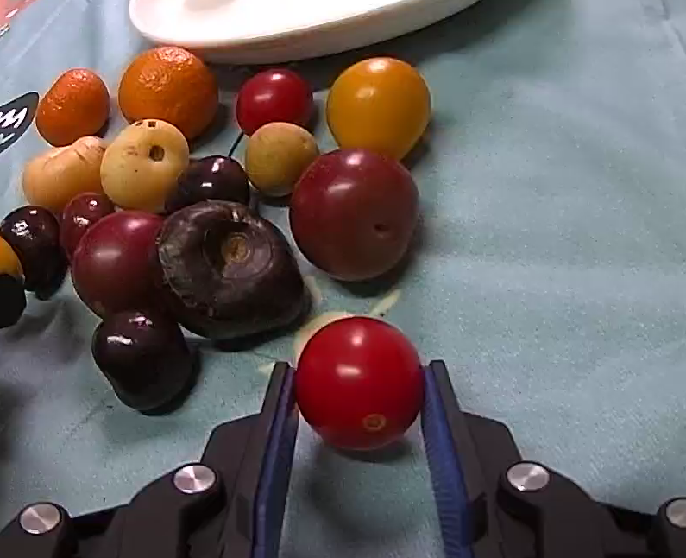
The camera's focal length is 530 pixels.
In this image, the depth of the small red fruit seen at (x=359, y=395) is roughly 4.3 inches.
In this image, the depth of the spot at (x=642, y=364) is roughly 4.9 inches.
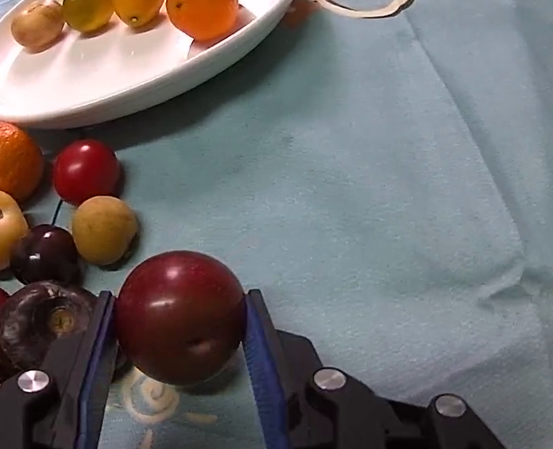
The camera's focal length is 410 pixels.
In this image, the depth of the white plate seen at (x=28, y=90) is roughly 9.3 inches.
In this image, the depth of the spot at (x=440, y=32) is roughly 8.4 inches.
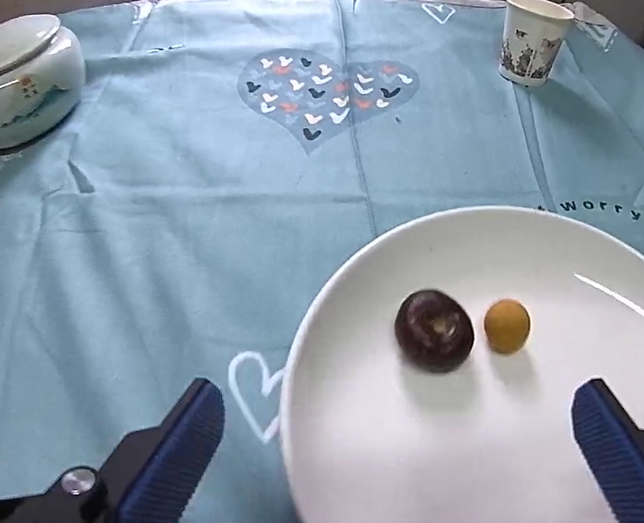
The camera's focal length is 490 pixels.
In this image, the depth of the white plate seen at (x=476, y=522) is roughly 7.6 inches.
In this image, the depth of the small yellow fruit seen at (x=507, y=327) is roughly 9.3 inches.
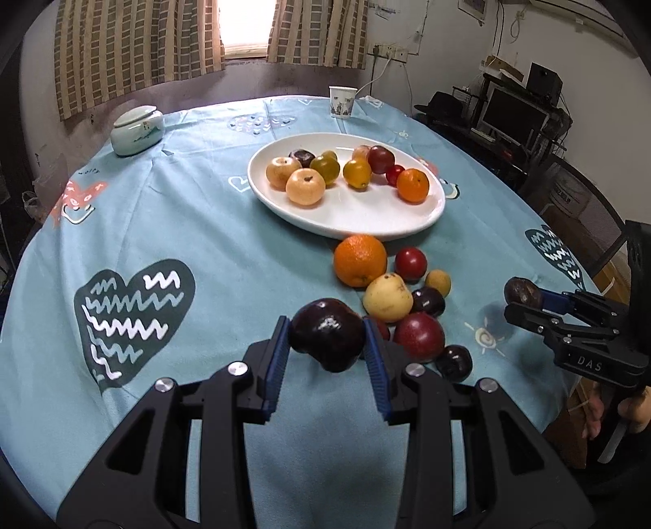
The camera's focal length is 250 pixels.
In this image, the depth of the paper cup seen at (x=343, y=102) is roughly 21.1 inches.
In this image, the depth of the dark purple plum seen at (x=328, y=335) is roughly 4.1 inches.
